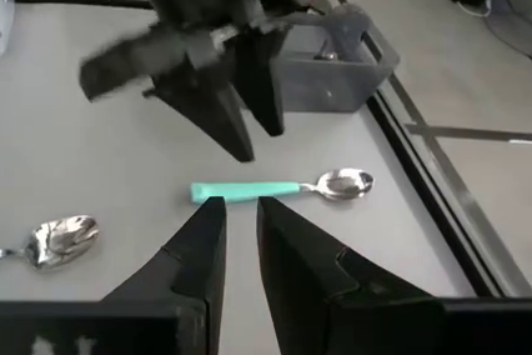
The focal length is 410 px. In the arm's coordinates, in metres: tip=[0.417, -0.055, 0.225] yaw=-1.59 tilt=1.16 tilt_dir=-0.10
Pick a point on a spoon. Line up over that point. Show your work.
Spoon: pixel (342, 184)
Where the gripper would land: below the image
Error right in the image ≈ 0.160 m
Error up in the image ≈ 0.201 m
Image right, in the arm's axes = (cos(yaw), sin(yaw)) = (cos(-1.59), sin(-1.59)) = (-0.019, -1.000)
Image up, in the arm's axes = (-sin(yaw), cos(yaw)) = (1.000, -0.019)
Move = error right × image right + error up × image up = 0.160 × (-0.019, -1.000) + 0.201 × (1.000, -0.019) = (0.198, -0.164) m
Goal = tip + move = (0.417, -0.055) + (0.198, -0.164) = (0.615, -0.219) m
Length of the move = √(0.198² + (-0.164)²) = 0.257 m
Lined up to begin with (within 0.02 m)? 0.257 ≥ 0.02, so no
